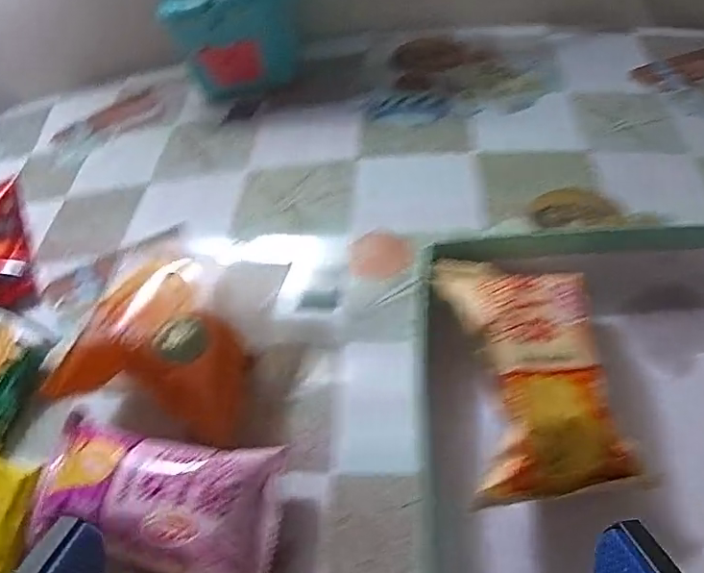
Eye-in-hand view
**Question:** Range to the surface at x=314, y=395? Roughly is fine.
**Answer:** 10 inches

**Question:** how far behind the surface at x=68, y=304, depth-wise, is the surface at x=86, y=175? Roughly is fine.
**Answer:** 3 inches

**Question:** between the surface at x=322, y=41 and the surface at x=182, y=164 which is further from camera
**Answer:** The surface at x=322, y=41

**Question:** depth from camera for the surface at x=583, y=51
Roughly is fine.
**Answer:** 15 inches

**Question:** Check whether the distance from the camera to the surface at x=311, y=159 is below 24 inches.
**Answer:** Yes

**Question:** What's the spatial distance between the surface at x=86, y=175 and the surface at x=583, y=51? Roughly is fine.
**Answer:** 14 inches

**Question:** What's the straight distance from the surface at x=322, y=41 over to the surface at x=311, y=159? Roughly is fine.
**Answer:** 6 inches

